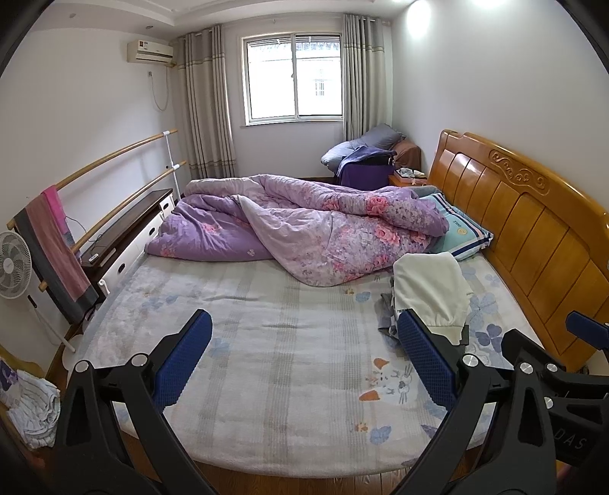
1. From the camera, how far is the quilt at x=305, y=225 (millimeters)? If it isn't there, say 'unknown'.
Approx. 1168 millimetres
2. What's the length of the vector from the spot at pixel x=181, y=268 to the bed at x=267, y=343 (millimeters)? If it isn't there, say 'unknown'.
Approx. 695 millimetres
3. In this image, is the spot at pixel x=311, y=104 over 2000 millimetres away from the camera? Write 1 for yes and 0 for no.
1
